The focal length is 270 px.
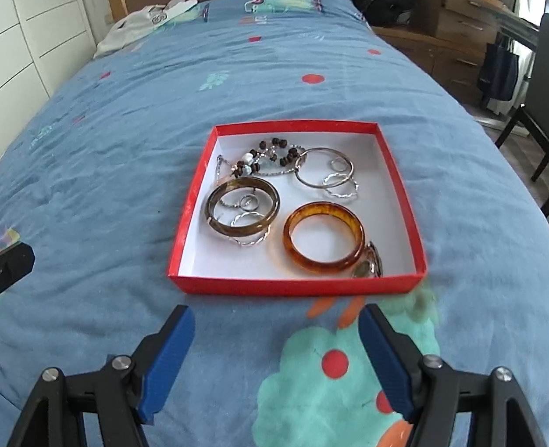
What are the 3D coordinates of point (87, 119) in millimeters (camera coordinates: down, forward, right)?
(-247, 482, -434)

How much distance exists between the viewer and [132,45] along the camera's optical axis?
96.8 cm

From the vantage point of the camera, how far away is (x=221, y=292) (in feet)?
0.709

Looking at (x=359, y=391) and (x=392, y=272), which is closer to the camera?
(x=359, y=391)

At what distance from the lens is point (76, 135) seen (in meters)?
0.442

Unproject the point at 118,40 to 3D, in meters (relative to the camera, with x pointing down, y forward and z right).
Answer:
(-1.001, 1.022, -0.838)

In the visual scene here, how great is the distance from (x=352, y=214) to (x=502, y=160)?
31.8 centimetres

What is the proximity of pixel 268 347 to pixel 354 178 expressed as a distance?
7.83 inches

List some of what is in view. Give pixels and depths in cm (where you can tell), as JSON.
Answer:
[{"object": "amber bangle", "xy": [324, 243]}, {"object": "red box", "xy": [405, 212], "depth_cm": 22.5}, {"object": "watch", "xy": [370, 265], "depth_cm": 21.1}, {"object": "beaded bracelet", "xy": [276, 151]}, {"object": "thin silver hoop", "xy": [324, 168]}, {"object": "brown bangle", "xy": [243, 206]}]

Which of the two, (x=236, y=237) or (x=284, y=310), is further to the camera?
(x=236, y=237)

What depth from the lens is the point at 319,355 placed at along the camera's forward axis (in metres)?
0.185

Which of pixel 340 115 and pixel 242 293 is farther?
pixel 340 115

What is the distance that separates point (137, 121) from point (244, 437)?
19.34 inches

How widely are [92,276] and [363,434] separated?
300mm

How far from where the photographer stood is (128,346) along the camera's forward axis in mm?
200

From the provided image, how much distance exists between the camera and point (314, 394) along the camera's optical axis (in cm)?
16.7

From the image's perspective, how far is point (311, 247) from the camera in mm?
244

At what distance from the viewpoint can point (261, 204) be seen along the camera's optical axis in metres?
0.280
